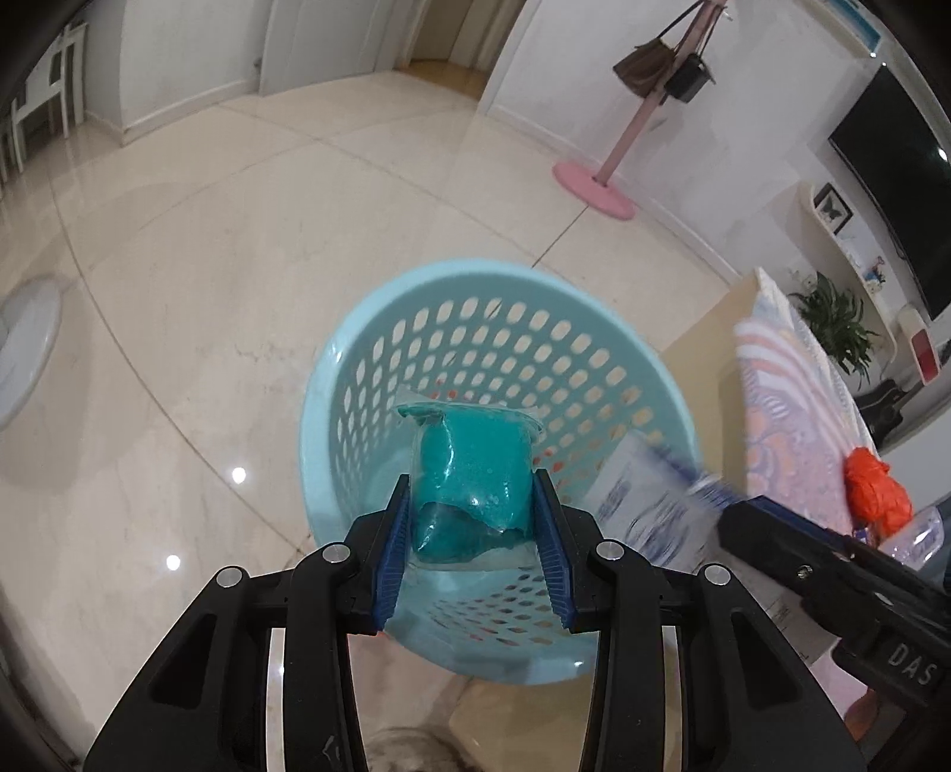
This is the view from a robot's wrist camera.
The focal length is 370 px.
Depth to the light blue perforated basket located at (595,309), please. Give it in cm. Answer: 27.3 cm
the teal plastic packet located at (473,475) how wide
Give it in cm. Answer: 3.6 cm
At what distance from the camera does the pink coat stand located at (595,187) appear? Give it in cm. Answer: 120.8 cm
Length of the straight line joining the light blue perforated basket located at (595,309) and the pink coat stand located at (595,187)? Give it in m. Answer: 1.241 m
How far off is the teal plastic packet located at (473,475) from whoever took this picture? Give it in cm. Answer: 10.4 cm
